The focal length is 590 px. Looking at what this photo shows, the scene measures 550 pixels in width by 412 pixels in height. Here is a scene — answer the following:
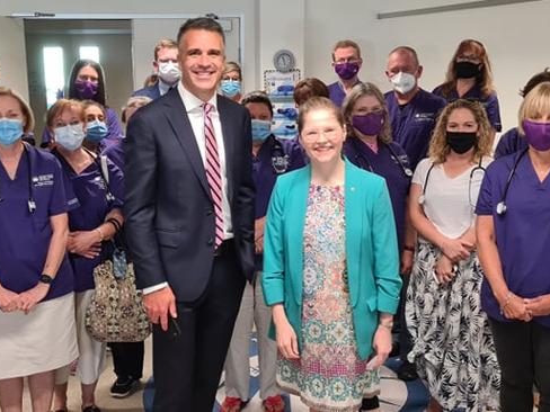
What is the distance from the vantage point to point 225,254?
205 cm

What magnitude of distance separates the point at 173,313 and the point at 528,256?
1.28 meters

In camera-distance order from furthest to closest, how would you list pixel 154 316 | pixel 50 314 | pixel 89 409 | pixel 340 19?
1. pixel 340 19
2. pixel 89 409
3. pixel 50 314
4. pixel 154 316

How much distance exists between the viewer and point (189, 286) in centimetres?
193

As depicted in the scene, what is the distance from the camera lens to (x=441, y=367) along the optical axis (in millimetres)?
2754

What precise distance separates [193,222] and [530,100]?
1.34 meters

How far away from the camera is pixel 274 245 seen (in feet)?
6.80

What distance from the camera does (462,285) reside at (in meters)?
2.69

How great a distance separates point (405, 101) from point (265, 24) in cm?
256

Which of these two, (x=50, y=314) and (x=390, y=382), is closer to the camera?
(x=50, y=314)

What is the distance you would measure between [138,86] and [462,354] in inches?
171

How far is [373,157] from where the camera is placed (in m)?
2.85

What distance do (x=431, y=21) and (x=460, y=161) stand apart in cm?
284

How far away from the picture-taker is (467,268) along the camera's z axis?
2.67 metres

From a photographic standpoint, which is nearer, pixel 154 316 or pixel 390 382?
pixel 154 316

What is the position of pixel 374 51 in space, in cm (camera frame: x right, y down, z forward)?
(96, -149, 570)

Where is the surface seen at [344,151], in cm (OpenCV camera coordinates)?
(33, -26, 281)

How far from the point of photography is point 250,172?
2.13m

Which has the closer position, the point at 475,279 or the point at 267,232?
the point at 267,232

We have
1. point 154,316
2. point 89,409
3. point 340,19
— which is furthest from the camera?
point 340,19

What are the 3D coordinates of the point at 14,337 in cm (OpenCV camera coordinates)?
(-106, 53, 234)

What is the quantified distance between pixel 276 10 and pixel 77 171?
357cm

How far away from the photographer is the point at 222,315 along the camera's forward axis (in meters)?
2.07
